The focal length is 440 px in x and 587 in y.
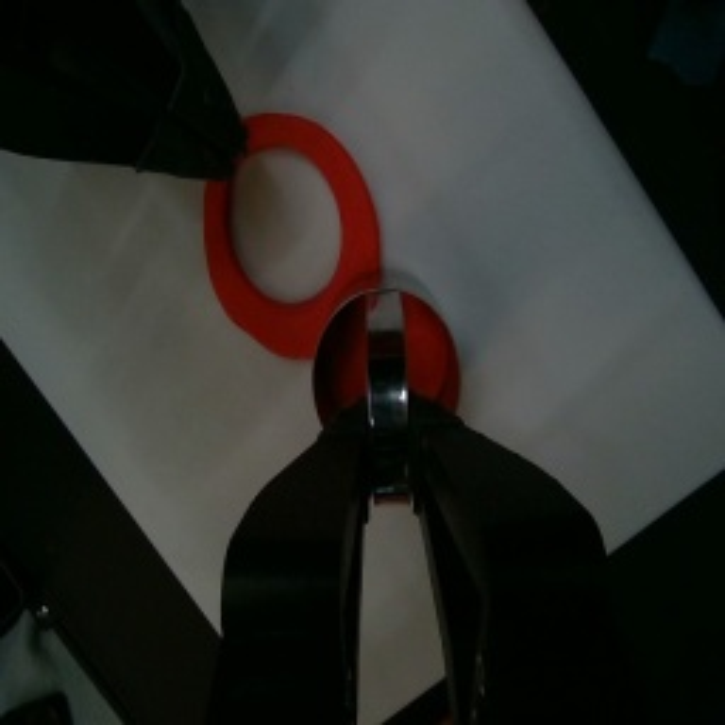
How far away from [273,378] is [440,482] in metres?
0.140

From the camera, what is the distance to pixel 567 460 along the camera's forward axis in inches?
8.00

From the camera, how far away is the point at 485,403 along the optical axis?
8.06 inches

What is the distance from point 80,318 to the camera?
0.237 metres

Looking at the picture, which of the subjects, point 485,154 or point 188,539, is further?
point 188,539

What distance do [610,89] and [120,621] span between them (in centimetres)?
34.2

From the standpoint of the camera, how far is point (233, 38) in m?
0.191

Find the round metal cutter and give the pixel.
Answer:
(383, 361)

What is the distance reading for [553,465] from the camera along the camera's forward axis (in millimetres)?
205

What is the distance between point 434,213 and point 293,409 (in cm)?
9.9

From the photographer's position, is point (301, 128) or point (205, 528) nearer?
point (301, 128)

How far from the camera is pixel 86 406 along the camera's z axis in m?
0.249

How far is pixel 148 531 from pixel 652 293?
0.905 ft

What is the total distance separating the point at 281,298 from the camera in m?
0.212

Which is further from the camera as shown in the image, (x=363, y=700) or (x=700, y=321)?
(x=363, y=700)

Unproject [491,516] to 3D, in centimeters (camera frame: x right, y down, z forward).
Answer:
(2.3, 2.0, 7.7)

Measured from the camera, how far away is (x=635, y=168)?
174mm

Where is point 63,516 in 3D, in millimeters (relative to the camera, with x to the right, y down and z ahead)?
(-184, 71, 271)
